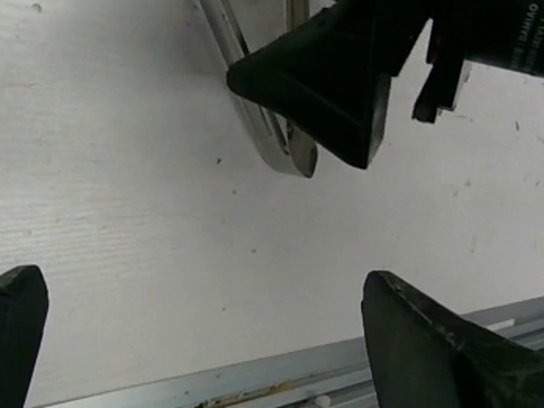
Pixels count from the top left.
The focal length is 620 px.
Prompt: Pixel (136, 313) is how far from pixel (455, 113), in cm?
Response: Approximately 27.5 centimeters

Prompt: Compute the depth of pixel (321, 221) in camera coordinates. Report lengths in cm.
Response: Approximately 39.0 centimeters

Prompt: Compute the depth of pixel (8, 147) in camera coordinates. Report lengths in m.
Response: Approximately 0.262 meters

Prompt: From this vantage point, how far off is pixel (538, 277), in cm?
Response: Approximately 57.1 centimeters

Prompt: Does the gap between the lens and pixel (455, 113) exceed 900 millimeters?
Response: No

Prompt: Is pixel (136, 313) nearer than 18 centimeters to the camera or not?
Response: No

